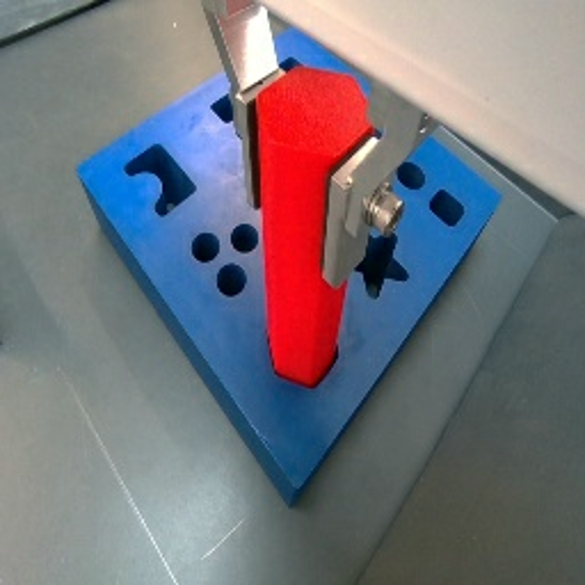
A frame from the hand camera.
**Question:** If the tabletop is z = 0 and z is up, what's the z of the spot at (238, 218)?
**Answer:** 5.0 cm

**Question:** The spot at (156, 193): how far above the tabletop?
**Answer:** 5.1 cm

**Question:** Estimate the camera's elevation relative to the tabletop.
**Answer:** 23.9 cm

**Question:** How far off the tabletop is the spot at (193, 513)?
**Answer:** 0.0 cm

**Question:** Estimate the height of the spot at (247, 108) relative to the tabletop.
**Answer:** 15.4 cm

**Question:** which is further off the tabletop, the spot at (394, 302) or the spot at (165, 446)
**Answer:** The spot at (394, 302)

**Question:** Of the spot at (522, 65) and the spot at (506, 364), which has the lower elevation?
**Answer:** The spot at (506, 364)

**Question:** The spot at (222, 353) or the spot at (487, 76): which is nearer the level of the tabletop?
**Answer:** The spot at (222, 353)

